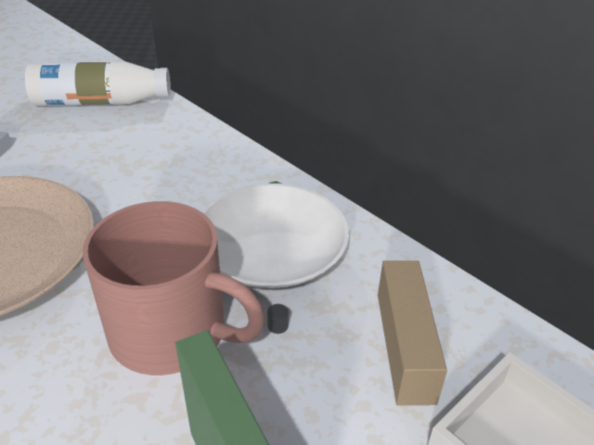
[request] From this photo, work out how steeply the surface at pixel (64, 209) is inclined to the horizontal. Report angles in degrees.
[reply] 28°.
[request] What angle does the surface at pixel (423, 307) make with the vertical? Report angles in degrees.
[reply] 90°.
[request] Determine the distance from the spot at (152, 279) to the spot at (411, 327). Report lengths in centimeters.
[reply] 19.2 centimeters.
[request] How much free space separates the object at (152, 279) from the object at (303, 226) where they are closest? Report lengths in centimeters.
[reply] 0.5 centimeters.
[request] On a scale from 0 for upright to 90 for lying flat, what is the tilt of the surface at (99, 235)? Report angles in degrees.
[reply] 1°.
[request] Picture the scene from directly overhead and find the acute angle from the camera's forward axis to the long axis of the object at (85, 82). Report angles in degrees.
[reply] 85°.
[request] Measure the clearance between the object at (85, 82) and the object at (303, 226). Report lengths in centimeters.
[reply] 19.9 centimeters.
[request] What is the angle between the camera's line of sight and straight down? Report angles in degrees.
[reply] 50°.
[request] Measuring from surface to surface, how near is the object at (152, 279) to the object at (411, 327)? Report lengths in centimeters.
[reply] 8.4 centimeters.
